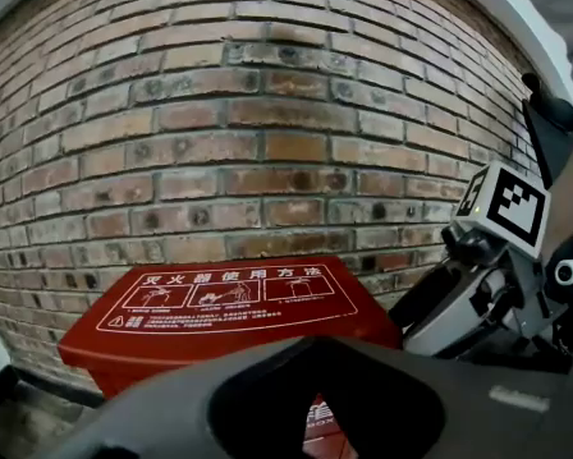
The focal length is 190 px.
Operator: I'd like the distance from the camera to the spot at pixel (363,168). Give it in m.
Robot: Looking through the camera, the spot at pixel (363,168) is about 0.358 m away.
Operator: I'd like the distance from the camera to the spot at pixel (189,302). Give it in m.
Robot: Looking through the camera, the spot at pixel (189,302) is about 0.206 m away.
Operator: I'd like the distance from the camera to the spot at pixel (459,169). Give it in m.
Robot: Looking through the camera, the spot at pixel (459,169) is about 0.386 m away.
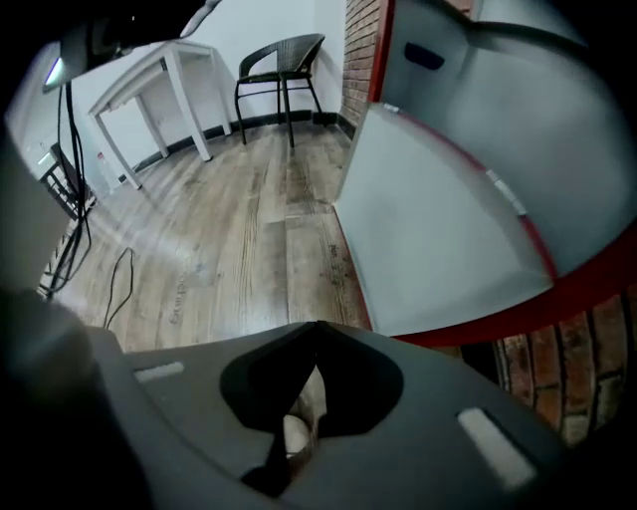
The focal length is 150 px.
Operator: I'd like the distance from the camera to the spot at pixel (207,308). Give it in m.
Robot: Looking through the camera, the spot at pixel (207,308) is about 0.318 m away.
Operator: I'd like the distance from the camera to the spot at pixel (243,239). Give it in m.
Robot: Looking through the camera, the spot at pixel (243,239) is about 0.423 m away.
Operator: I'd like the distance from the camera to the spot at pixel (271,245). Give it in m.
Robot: Looking through the camera, the spot at pixel (271,245) is about 0.413 m away.
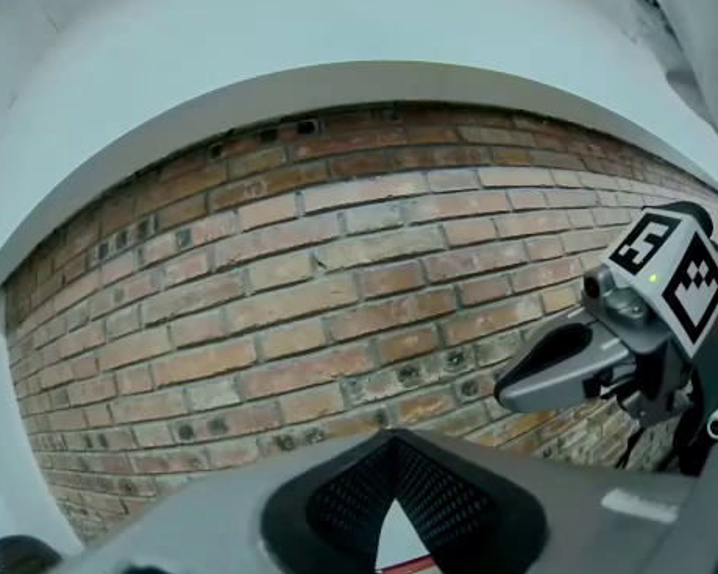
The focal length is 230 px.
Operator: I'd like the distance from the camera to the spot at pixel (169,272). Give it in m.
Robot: Looking through the camera, the spot at pixel (169,272) is about 0.393 m away.
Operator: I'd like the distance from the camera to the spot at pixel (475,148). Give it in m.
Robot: Looking through the camera, the spot at pixel (475,148) is about 0.455 m away.
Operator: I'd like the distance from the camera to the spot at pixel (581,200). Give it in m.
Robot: Looking through the camera, the spot at pixel (581,200) is about 0.459 m away.
